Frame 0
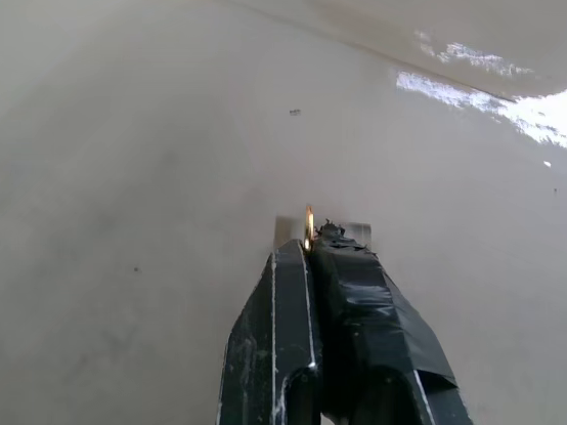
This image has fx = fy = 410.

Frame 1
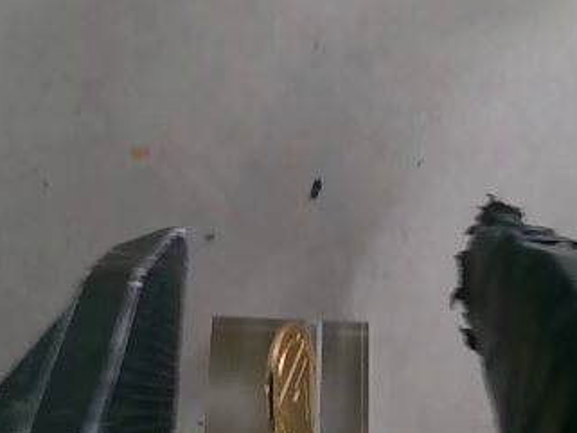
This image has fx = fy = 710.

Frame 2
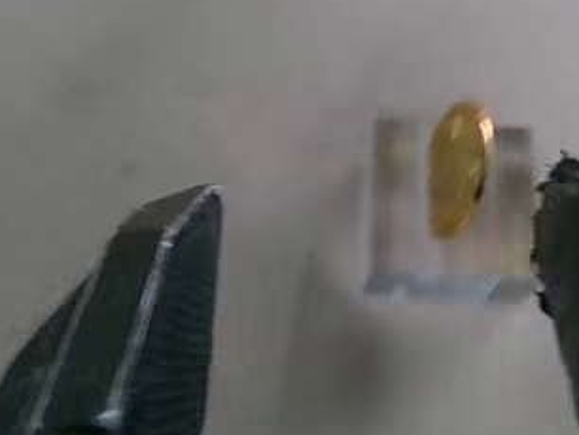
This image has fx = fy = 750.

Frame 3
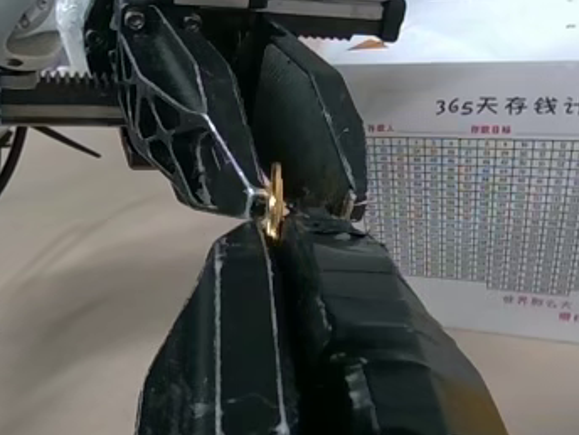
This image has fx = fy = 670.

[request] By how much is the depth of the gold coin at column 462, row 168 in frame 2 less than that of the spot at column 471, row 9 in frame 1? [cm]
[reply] 6.0 centimeters
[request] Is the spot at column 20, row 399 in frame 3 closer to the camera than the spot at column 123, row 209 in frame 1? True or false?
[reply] False
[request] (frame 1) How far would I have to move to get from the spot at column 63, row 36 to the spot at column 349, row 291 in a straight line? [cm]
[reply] 9.1 centimeters
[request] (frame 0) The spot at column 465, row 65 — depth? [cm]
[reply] 18.4 centimeters
